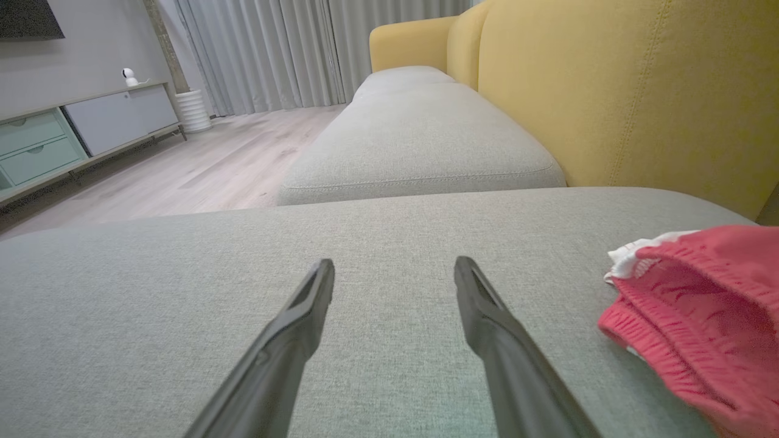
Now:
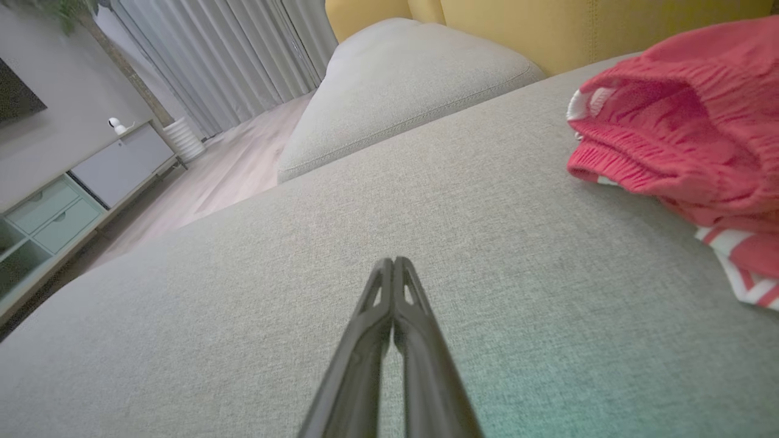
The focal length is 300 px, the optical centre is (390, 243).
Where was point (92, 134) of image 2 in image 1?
[101, 77]
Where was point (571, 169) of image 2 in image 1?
[603, 327]
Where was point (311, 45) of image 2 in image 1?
[346, 65]
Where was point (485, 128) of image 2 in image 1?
[509, 228]
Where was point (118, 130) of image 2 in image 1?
[129, 82]
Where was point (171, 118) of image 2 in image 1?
[188, 87]
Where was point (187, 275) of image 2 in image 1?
[148, 294]
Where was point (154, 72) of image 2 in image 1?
[185, 38]
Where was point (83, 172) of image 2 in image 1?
[77, 112]
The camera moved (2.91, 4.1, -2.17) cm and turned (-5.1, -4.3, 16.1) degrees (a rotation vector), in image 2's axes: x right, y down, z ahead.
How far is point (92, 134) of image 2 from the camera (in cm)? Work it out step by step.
In image 1: (101, 77)
Lens distortion: too large to triangulate
Depth by eye ≈ 227.7 cm
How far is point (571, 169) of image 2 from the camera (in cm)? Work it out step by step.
In image 1: (603, 327)
Lens distortion: small
With the camera's turn undone = (603, 327) rotated by (5.1, 4.3, -16.1) degrees = (648, 235)
Shift in x = 648 − 571 = 77 px
Pixels from centre = 648 − 390 = 258 px
Depth = (focal length × move right − pixels from centre × move ahead) / shift = (300 × 2.91 − 258 × (-2.17)) / 77 = (873 − (-559.86)) / 77 = 1432.86 / 77 = 18.6 cm
